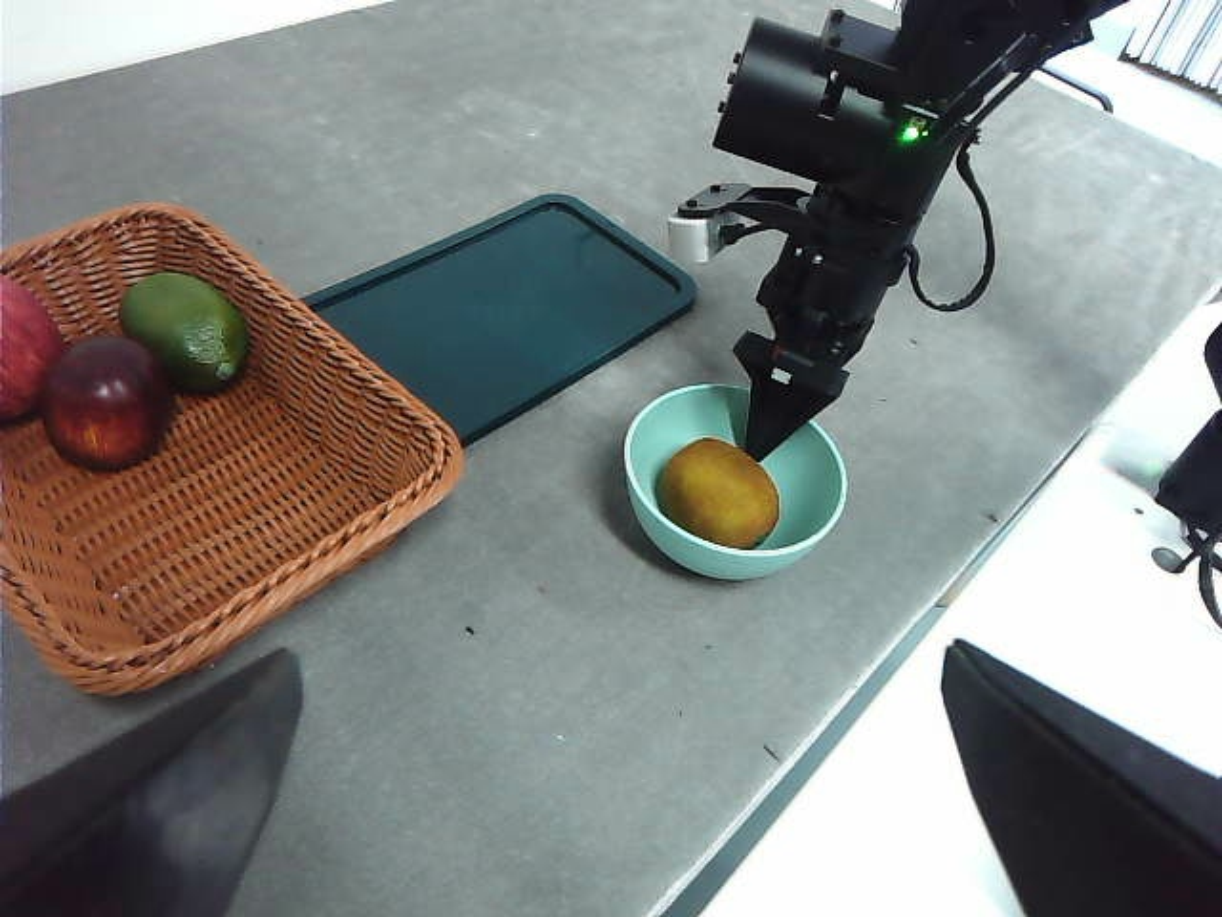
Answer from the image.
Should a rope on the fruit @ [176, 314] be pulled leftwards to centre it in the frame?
no
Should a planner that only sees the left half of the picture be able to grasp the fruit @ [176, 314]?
yes
